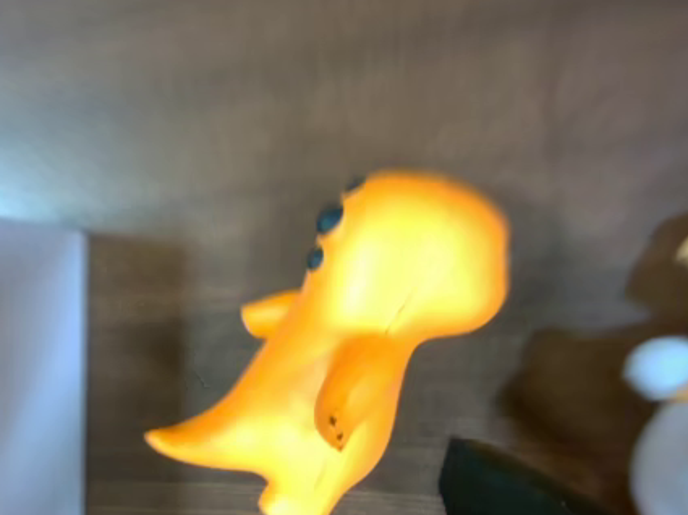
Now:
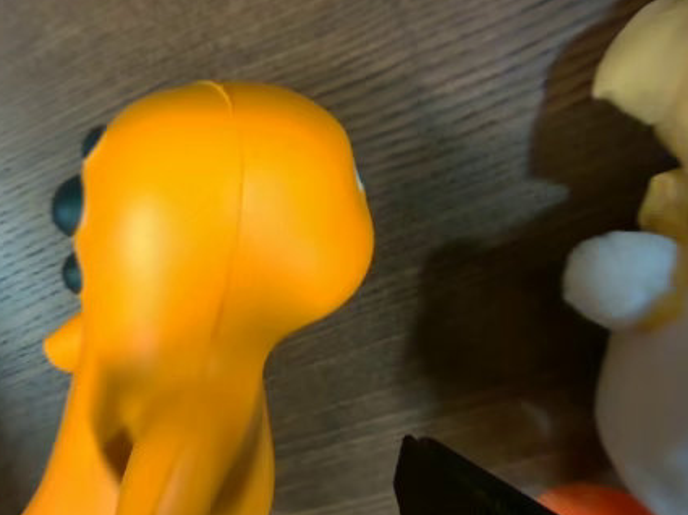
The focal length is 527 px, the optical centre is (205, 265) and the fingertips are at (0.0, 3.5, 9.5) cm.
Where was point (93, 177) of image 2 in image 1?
[352, 206]
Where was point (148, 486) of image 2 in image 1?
[346, 378]
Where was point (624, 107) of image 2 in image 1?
out of view
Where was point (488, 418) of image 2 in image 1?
[549, 464]
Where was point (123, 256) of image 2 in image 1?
[356, 257]
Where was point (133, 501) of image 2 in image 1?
[334, 383]
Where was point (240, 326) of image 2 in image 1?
[410, 320]
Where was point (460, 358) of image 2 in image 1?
[539, 412]
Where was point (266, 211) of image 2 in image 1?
[451, 252]
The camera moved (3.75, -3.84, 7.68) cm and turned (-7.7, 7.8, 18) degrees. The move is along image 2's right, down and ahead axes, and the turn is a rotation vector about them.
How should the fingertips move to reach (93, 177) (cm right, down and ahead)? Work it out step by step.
In image 1: (352, 206)
Lens distortion: small
Without the rotation = (352, 206) rotated by (7.7, -7.8, -18) degrees = (245, 104)
Shift in x = 245 - 93 = 152 px
Pixels from centre = 245 - 205 = 40 px
Depth = (focal length * move right - pixels from centre * move ahead) / shift = (527 * 3.75 - 40 * 7.68) / 152 = (1976.25 - 307.2) / 152 = 1669.05 / 152 = 11.0 cm
Right of the camera = (x - centre x) * depth / focal length = (93 - 205) * 11.0 / 527 = -2.3 cm
Down from the camera = (y - centre y) * depth / focal length = (177 - 265) * 11.0 / 527 = -1.8 cm
Offset = (right, down, depth) - fingertips = (-2.3, -1.8, 11.0) - (0.0, 3.5, 9.5) = (-2.3, -5.3, 1.5) cm
Would closing now pinch that exact spot? no
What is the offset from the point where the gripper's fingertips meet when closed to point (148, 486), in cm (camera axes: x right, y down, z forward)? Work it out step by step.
In image 1: (346, 378)
Lens distortion: small
Without the rotation = (346, 378) rotated by (7.7, -7.8, -18) degrees = (287, 269)
Shift in y = 269 - 486 = -217 px
Pixels from centre = 269 - 265 = 4 px
Depth = (focal length * move down - pixels from centre * move ahead) / shift = (527 * (-3.84) - 4 * 7.68) / (-217) = (-2023.68 - 30.72) / (-217) = -2054.4 / (-217) = 9.5 cm
Right of the camera = (x - centre x) * depth / focal length = (148 - 205) * 9.5 / 527 = -1.0 cm
Down from the camera = (y - centre y) * depth / focal length = (486 - 265) * 9.5 / 527 = 4.0 cm
Offset = (right, down, depth) - fingertips = (-1.0, 4.0, 9.5) - (0.0, 3.5, 9.5) = (-1.0, 0.5, 0.0) cm
Would closing now pinch that exact spot? yes
